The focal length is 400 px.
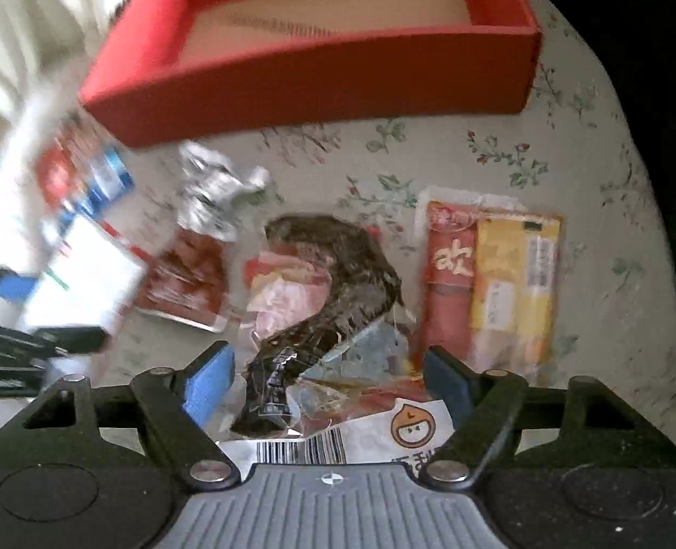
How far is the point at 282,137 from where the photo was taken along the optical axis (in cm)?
24.2

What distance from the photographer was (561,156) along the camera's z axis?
20.0cm

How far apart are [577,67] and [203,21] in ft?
1.051

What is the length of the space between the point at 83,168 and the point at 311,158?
0.204 m

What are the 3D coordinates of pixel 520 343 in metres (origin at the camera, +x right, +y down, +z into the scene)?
(0.091, 0.035, 0.183)

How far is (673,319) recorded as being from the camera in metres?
0.162

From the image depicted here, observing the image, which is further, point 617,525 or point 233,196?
point 233,196

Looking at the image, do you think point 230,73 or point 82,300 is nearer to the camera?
point 230,73

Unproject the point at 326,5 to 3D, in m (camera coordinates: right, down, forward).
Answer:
(-0.009, -0.221, 0.277)

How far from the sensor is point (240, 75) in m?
0.190

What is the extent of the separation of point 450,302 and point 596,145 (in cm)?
13.3

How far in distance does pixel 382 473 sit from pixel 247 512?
0.073 feet

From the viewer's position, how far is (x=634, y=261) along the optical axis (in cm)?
17.6

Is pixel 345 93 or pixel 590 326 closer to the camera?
pixel 590 326

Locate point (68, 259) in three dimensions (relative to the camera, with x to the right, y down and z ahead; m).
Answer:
(-0.186, -0.009, 0.233)

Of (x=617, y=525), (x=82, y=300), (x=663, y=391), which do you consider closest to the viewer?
(x=617, y=525)

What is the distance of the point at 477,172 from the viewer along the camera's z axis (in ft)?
0.688

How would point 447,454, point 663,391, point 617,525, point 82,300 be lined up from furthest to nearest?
point 82,300 → point 663,391 → point 447,454 → point 617,525

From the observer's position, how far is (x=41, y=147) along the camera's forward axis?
31.0 centimetres

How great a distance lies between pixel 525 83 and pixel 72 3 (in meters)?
0.388

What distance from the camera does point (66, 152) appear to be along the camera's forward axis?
0.926ft

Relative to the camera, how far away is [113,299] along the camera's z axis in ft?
0.757

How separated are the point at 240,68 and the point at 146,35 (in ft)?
0.547
